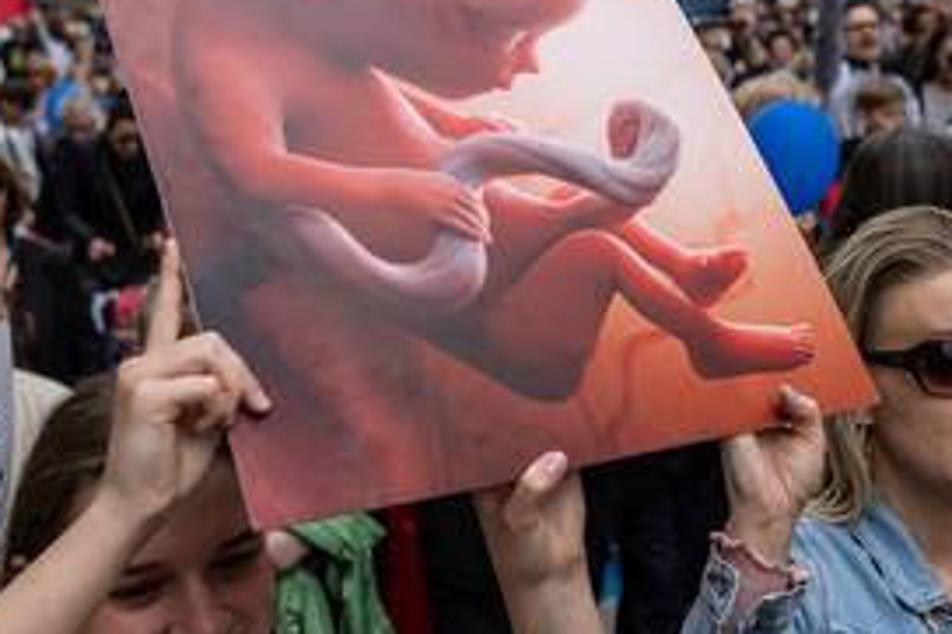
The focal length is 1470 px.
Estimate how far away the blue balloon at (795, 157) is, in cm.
427.7
